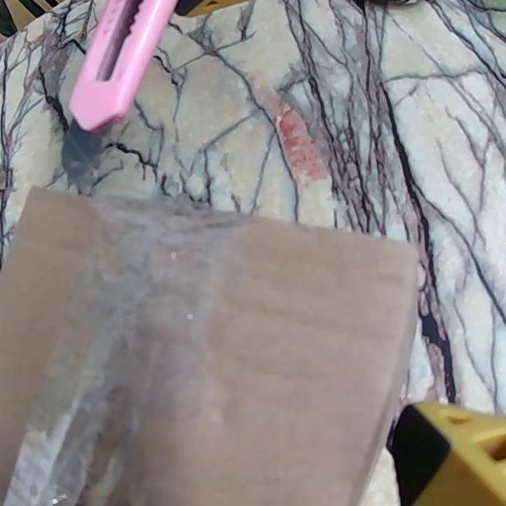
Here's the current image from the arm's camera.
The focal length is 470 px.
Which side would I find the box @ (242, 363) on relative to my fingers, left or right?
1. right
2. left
1. right
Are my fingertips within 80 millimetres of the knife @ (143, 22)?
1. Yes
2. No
2. No
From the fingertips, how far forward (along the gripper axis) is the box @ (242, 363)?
1.7 centimetres
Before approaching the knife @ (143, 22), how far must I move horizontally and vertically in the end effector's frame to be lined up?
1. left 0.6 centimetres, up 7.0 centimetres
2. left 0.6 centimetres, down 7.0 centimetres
1. left 0.6 centimetres, up 7.0 centimetres
